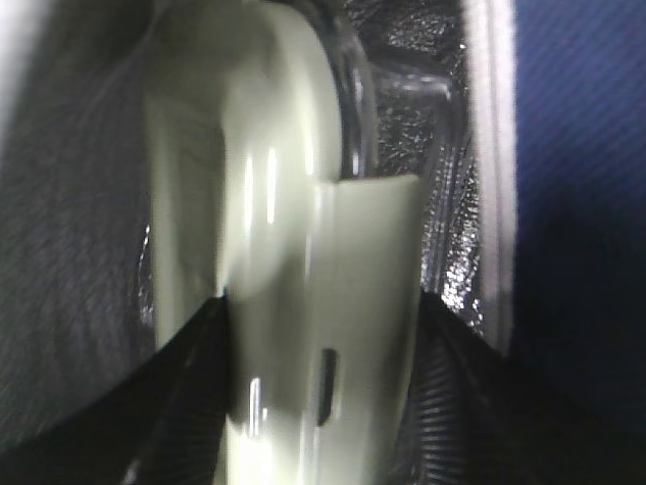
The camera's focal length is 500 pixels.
Seen from the camera, the lunch box @ (302, 304) lies at a depth of 9.2 centimetres.
The distance between the lens and pixel (523, 443) is 6.5 centimetres.
The picture puts pixel (364, 326) at a depth of 9.2 centimetres.
In this image, the depth of pixel (285, 366) is roughly 10.0 centimetres.
The depth of pixel (362, 350) is 9.4 centimetres.
Pixel (125, 437) appears at a camera distance of 6.8 centimetres.
Measured from the camera, pixel (98, 405) is 7.7 centimetres away.
The camera depth at pixel (443, 356) is 9.5 centimetres.
